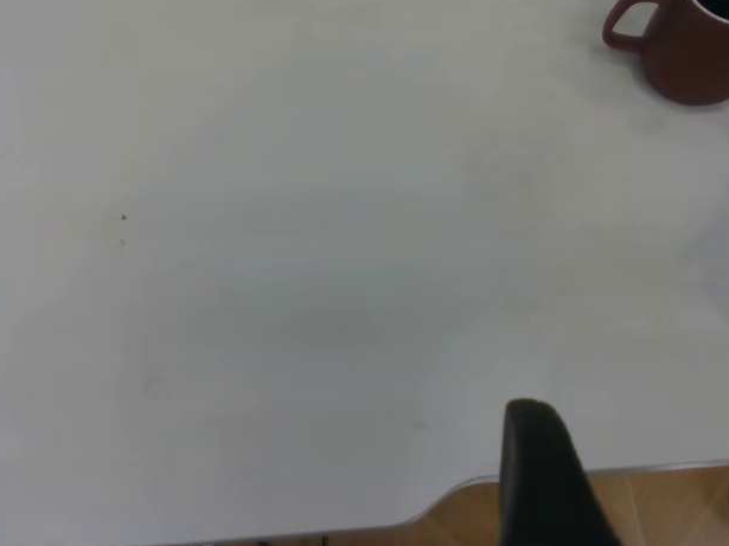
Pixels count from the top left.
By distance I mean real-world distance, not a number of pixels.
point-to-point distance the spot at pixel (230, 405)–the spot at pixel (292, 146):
21.0 cm
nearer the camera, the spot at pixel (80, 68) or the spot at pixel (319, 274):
the spot at pixel (319, 274)
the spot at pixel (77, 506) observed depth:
45.3 cm
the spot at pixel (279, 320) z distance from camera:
50.6 cm
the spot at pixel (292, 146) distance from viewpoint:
57.0 cm
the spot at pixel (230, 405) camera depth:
48.0 cm
